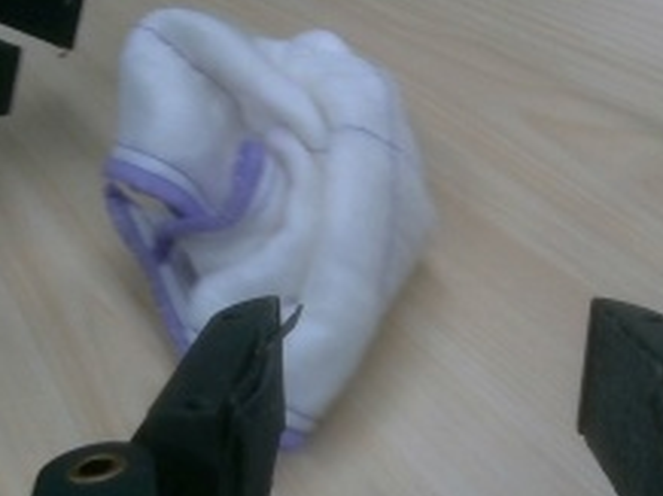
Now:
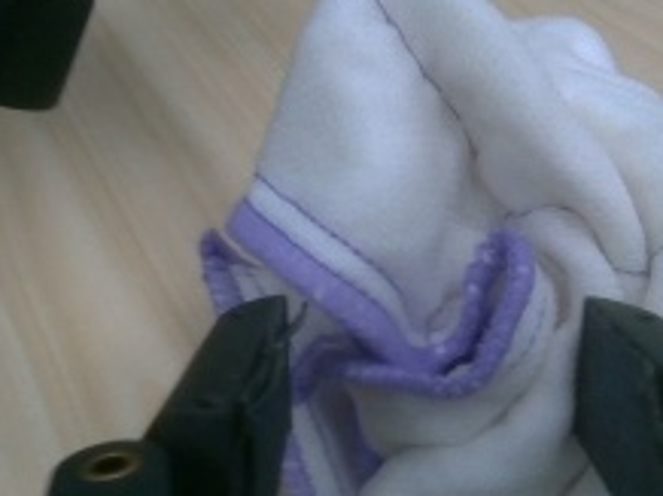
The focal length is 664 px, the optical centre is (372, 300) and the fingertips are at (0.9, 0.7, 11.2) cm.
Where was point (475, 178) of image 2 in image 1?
[240, 120]
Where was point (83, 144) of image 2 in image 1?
[40, 167]
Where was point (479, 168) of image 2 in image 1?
[241, 115]
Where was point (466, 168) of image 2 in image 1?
[232, 115]
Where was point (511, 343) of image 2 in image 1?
[253, 194]
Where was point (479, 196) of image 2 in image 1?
[242, 129]
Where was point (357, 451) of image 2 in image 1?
[190, 278]
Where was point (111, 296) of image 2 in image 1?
[62, 251]
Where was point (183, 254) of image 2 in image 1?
[100, 207]
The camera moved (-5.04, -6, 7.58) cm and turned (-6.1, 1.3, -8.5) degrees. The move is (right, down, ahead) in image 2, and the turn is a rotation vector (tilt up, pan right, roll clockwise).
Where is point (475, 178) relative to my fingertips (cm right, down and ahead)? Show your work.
Same point in image 1: (240, 120)
Lens distortion: small
With the camera's turn undone = (240, 120) rotated by (6.1, -1.3, 8.5) degrees = (254, 21)
Shift in x = 254 - 475 = -221 px
Pixels from centre = 254 - 372 = -118 px
Depth = (focal length · move right - pixels from centre · move ahead) / shift = (664 · (-5.04) - (-118) · 7.58) / (-221) = (-3346.56 - (-894.44)) / (-221) = -2452.12 / (-221) = 11.1 cm
Right of the camera = (x - centre x) · depth / focal length = (475 - 372) · 11.1 / 664 = 1.7 cm
Down from the camera = (y - centre y) · depth / focal length = (178 - 300) · 11.1 / 664 = -2.0 cm
Offset = (right, down, depth) - fingertips = (1.7, -2.0, 11.1) - (0.9, 0.7, 11.2) = (0.8, -2.7, -0.1) cm
Would the fingertips close on that exact spot? no
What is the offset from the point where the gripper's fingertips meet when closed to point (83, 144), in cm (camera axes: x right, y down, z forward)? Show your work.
Same point in image 1: (40, 167)
Lens distortion: small
With the camera's turn undone = (40, 167) rotated by (6.1, -1.3, 8.5) degrees = (40, 38)
Shift in y = 38 - 144 = -106 px
Pixels from centre = 38 - 300 = -262 px
Depth = (focal length · move down - pixels from centre · move ahead) / shift = (664 · (-6) - (-262) · 7.58) / (-106) = (-3984 - (-1985.96)) / (-106) = -1998.04 / (-106) = 18.8 cm
Right of the camera = (x - centre x) · depth / focal length = (83 - 372) · 18.8 / 664 = -8.2 cm
Down from the camera = (y - centre y) · depth / focal length = (144 - 300) · 18.8 / 664 = -4.4 cm
Offset = (right, down, depth) - fingertips = (-8.2, -4.4, 18.8) - (0.9, 0.7, 11.2) = (-9.1, -5.1, 7.6) cm
Would the fingertips close on that exact spot? no
